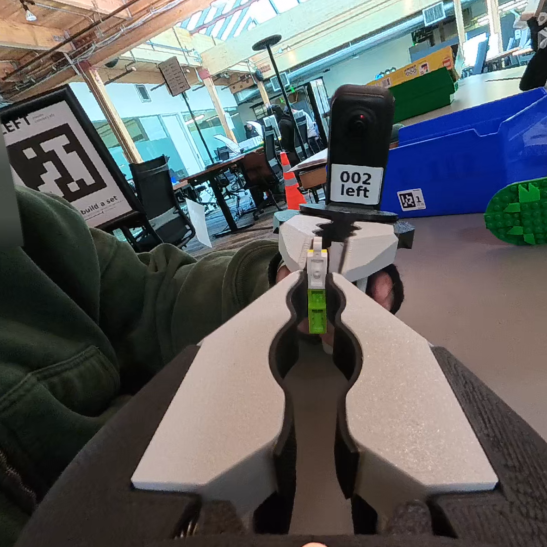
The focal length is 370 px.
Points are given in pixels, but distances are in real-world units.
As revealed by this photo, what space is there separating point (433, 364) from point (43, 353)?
0.929ft

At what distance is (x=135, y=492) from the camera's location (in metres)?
0.063

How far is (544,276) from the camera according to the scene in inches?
11.07

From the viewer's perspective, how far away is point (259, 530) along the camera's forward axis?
0.181 m

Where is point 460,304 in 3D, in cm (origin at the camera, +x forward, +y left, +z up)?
(29.5, -15.8, -2.8)

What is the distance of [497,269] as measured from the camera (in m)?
0.320

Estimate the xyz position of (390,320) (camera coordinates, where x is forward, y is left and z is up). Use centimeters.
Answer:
(10.1, -3.4, -1.4)

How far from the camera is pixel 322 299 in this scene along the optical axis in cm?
14.2

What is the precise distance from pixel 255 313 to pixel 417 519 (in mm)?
68

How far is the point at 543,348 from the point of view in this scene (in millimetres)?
214

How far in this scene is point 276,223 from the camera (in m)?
0.250

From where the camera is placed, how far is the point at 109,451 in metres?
0.071

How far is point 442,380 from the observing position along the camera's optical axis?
79 mm

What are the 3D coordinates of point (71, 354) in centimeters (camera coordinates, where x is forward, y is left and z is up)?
(30.5, 15.3, -6.6)
